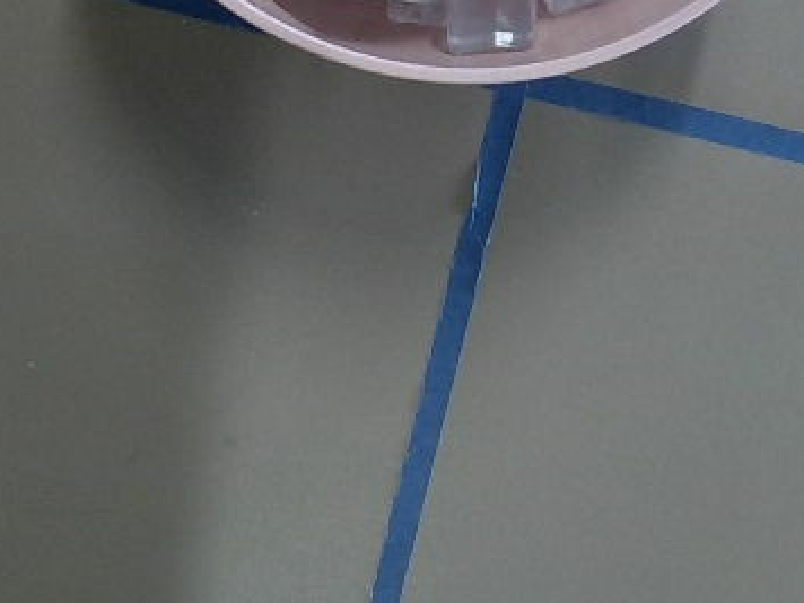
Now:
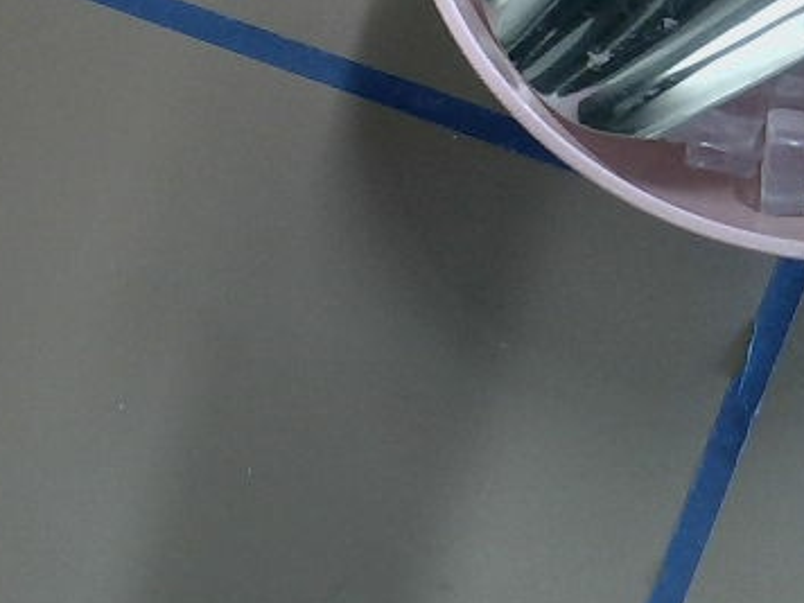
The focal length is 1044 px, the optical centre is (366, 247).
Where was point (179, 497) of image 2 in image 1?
out of view
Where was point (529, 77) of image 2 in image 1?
out of view
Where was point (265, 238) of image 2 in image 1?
[13, 139]
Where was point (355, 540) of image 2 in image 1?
[141, 413]
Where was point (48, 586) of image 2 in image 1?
out of view
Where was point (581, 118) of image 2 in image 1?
out of view
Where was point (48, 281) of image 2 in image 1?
out of view
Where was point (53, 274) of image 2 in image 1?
out of view
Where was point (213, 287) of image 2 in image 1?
out of view
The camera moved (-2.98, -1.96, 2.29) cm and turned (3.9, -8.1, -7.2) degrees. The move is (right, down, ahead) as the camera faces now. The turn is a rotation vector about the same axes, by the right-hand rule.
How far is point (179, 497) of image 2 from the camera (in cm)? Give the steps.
Match in image 1: out of view, so can't triangulate
Depth ≈ 33.5 cm
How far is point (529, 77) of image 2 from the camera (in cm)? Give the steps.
Match in image 1: out of view, so can't triangulate
Depth ≈ 26.5 cm
